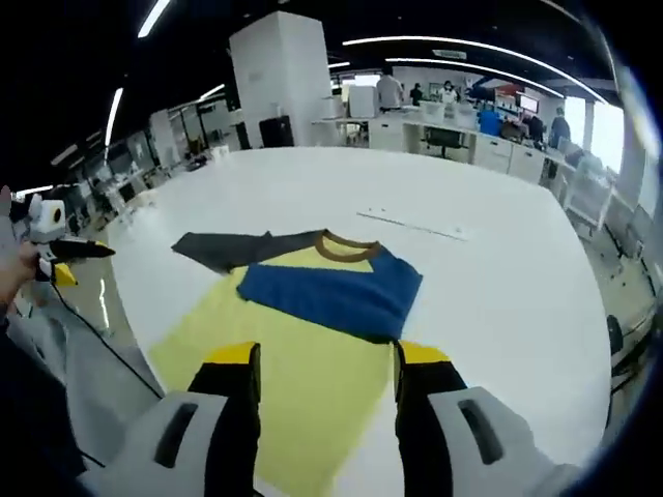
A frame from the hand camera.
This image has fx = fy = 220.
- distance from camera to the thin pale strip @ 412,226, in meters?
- From the lens, the thin pale strip @ 412,226 is about 0.477 meters away.
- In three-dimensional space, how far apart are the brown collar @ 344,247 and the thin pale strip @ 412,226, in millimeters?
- Going straight from the brown collar @ 344,247 to the thin pale strip @ 412,226 covers 173 millimeters.
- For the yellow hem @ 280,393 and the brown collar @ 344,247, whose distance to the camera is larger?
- Of the yellow hem @ 280,393 and the brown collar @ 344,247, the one with the larger depth is the brown collar.
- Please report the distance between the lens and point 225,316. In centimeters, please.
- The estimated depth of point 225,316 from the camera is 34.3 centimeters.
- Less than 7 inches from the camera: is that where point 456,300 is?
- no
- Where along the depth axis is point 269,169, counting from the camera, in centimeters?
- Point 269,169 is at a depth of 94.3 centimeters.
